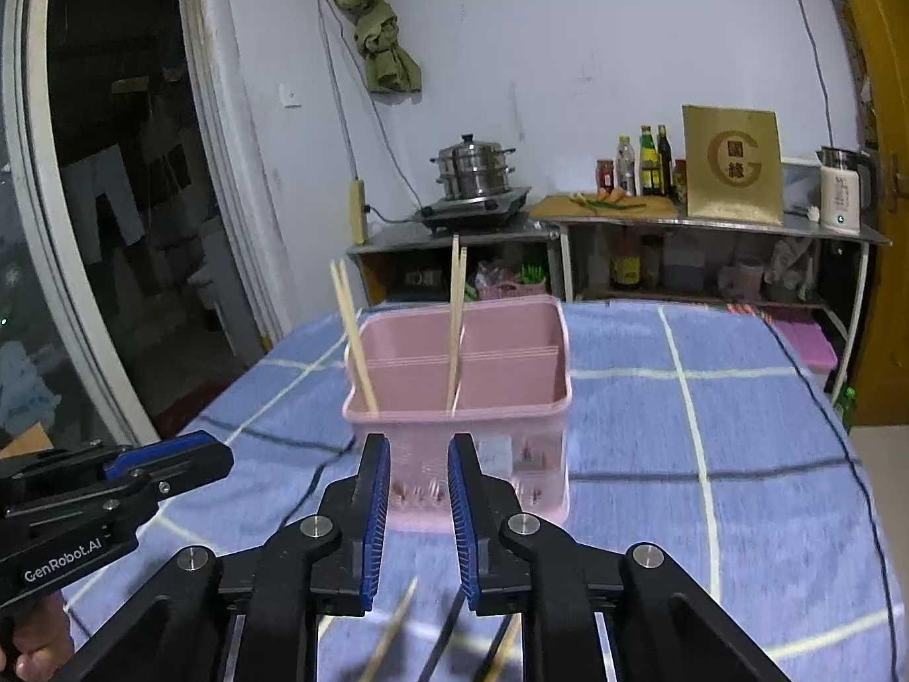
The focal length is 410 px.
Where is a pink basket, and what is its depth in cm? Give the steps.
Position in the image: (515, 392)
Opposite edges: (352, 425), (569, 406)
Apparent size = sqrt((569 - 352)**2 + (425 - 406)**2) = 218 px
Physical size ~ 13.5 cm
Depth = focal length * physical size / apparent size = 410 * 13.5 / 218 = 25.4 cm
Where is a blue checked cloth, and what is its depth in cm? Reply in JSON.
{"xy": [703, 449], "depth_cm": 27.7}
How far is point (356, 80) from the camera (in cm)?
135.2
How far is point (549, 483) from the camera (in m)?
0.251
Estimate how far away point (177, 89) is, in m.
2.060
